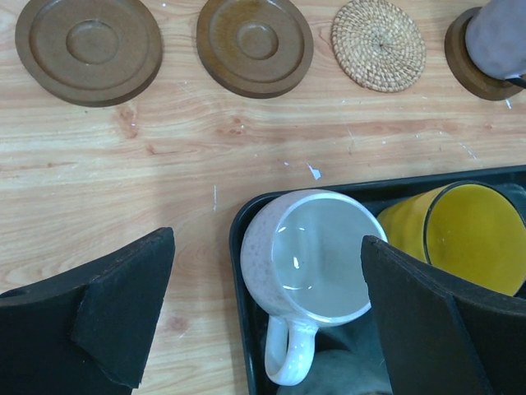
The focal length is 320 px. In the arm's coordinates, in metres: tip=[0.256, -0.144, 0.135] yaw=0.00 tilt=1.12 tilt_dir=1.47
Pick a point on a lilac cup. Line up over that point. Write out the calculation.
Lilac cup: pixel (501, 37)
Going straight down, the gripper lands at: (246, 251)
Offset right in the image ≈ 0.240 m
Offset up in the image ≈ 0.213 m
Image right, in the arm's axes = (cos(yaw), sin(yaw)) = (cos(0.00), sin(0.00)) = (1.000, 0.000)
Image up, in the arm's axes = (-sin(yaw), cos(yaw)) = (0.000, 1.000)
Move = offset right · image right + offset up · image up = 0.240 · (1.000, 0.000) + 0.213 · (0.000, 1.000) = (0.240, 0.213) m
Goal = tip + move = (0.256, -0.144) + (0.240, 0.213) = (0.496, 0.069) m
Length of the move = √(0.240² + 0.213²) = 0.321 m
Lined up already (within 0.02 m)? 0.321 ≥ 0.02, so no
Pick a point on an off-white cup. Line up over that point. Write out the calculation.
Off-white cup: pixel (316, 262)
Going straight down, the gripper lands at: (246, 251)
Offset right in the image ≈ 0.066 m
Offset up in the image ≈ -0.004 m
Image right, in the arm's axes = (cos(yaw), sin(yaw)) = (cos(0.00), sin(0.00)) = (1.000, 0.000)
Image up, in the arm's axes = (-sin(yaw), cos(yaw)) = (0.000, 1.000)
Move = offset right · image right + offset up · image up = 0.066 · (1.000, 0.000) + (-0.004) · (0.000, 1.000) = (0.066, -0.004) m
Goal = tip + move = (0.256, -0.144) + (0.066, -0.004) = (0.322, -0.148) m
Length of the move = √(0.066² + (-0.004)²) = 0.066 m
Lined up already (within 0.02 m)? 0.066 ≥ 0.02, so no
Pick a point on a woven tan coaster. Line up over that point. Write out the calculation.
Woven tan coaster: pixel (378, 44)
Going straight down, the gripper lands at: (246, 251)
Offset right in the image ≈ 0.135 m
Offset up in the image ≈ 0.220 m
Image right, in the arm's axes = (cos(yaw), sin(yaw)) = (cos(0.00), sin(0.00)) = (1.000, 0.000)
Image up, in the arm's axes = (-sin(yaw), cos(yaw)) = (0.000, 1.000)
Move = offset right · image right + offset up · image up = 0.135 · (1.000, 0.000) + 0.220 · (0.000, 1.000) = (0.135, 0.220) m
Goal = tip + move = (0.256, -0.144) + (0.135, 0.220) = (0.391, 0.076) m
Length of the move = √(0.135² + 0.220²) = 0.258 m
Lined up already (within 0.02 m)? 0.258 ≥ 0.02, so no
